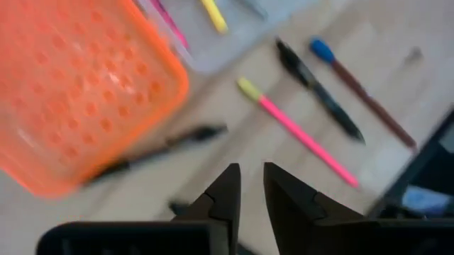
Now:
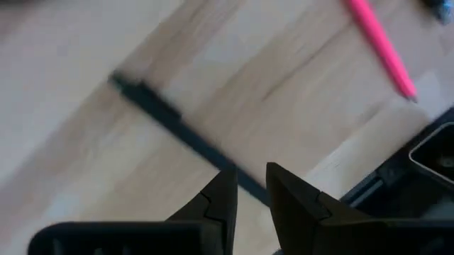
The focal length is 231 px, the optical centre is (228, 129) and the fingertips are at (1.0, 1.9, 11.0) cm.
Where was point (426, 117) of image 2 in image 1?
[375, 195]
